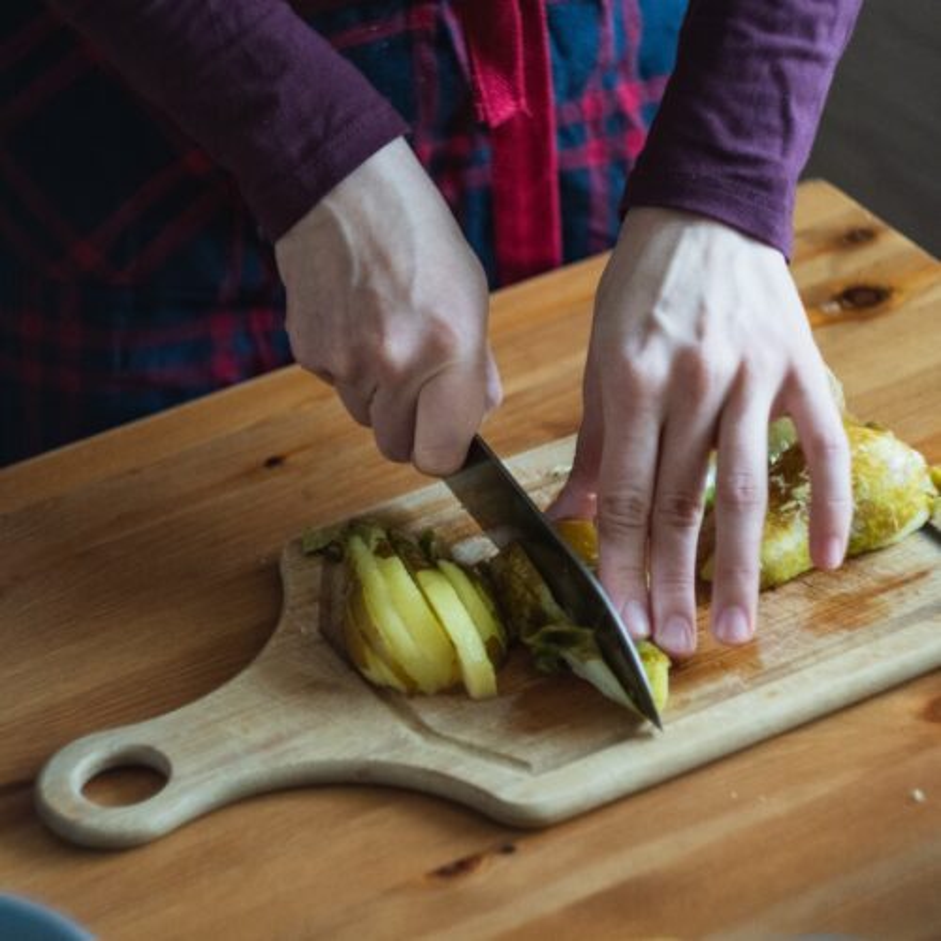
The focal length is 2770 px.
[request] Find the depth of the knife. A rough figure will do. Tell me briefly.
[reply] Around 103 centimeters.
[request] What distance is the sliced pear located at (388, 618) from the camera at? A rough figure will do. Tell me briefly.
[reply] Estimated at 103 centimeters.
[request] Estimate how far from the lens the surface at (202, 287) is. A rough figure will do. Tell me briefly.
[reply] Estimated at 120 centimeters.
[request] Need depth of the surface at (469, 450) from the camera. A rough figure will do. Answer in a sentence.
[reply] It's roughly 105 centimeters from the lens.
[request] Depth reading at the surface at (134, 61)? A rough figure will do. Tell me briefly.
[reply] Roughly 106 centimeters.
